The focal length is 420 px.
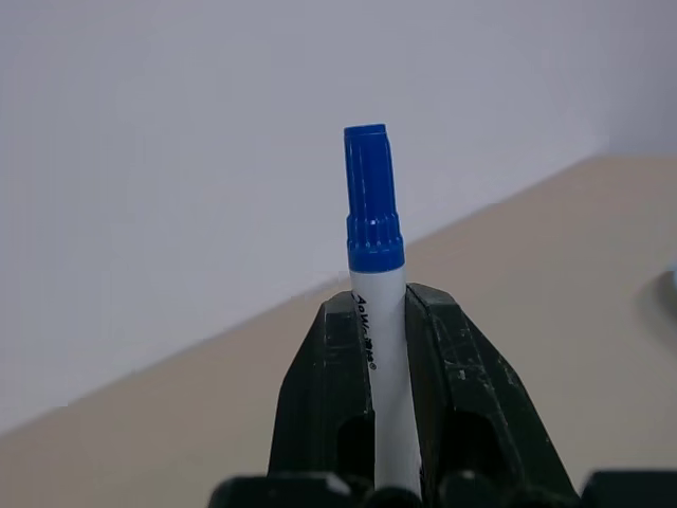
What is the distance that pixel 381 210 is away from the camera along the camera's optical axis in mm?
92

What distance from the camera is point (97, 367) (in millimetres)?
523

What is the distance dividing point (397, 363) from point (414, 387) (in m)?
0.01

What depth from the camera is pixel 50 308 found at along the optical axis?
483 millimetres

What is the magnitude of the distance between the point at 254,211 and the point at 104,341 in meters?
0.25

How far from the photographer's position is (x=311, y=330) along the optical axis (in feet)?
0.27

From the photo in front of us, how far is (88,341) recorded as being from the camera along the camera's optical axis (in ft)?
1.67

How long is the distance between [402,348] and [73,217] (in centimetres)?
49.5

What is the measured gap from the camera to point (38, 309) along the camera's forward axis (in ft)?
1.57

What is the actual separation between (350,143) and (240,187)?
0.48 metres

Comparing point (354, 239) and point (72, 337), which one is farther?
point (72, 337)

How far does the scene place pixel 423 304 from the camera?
85 mm

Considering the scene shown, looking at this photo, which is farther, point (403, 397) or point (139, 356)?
point (139, 356)

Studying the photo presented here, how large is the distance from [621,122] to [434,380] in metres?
1.04

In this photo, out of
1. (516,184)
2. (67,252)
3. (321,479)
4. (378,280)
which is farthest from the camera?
(516,184)

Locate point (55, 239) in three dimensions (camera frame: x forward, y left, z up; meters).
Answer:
(0.468, 0.320, 0.018)

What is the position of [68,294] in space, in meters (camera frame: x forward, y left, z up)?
(0.487, 0.319, -0.046)

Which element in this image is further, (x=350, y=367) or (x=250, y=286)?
(x=250, y=286)

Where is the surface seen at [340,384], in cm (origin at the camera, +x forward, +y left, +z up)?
(6.4, 0.0, -2.0)

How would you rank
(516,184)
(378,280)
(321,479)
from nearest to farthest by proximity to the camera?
1. (321,479)
2. (378,280)
3. (516,184)

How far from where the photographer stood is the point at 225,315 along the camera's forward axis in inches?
22.83

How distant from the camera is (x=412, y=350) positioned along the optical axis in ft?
0.29

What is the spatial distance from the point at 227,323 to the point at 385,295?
0.52 m
